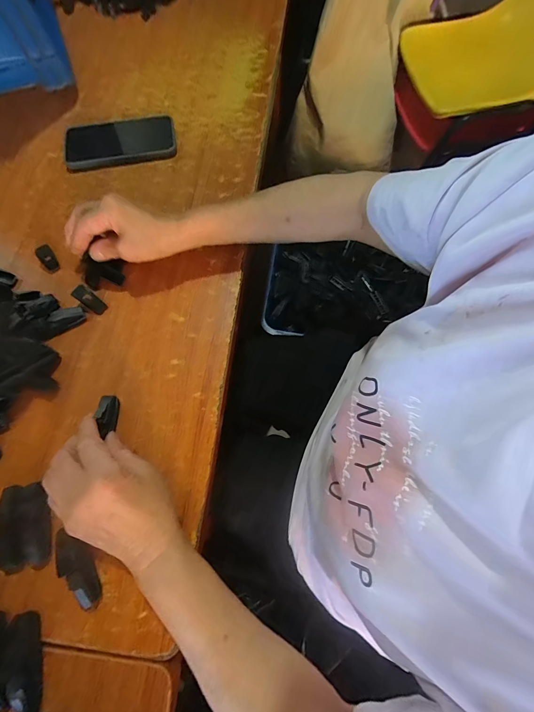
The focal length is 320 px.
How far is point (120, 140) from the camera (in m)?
0.48
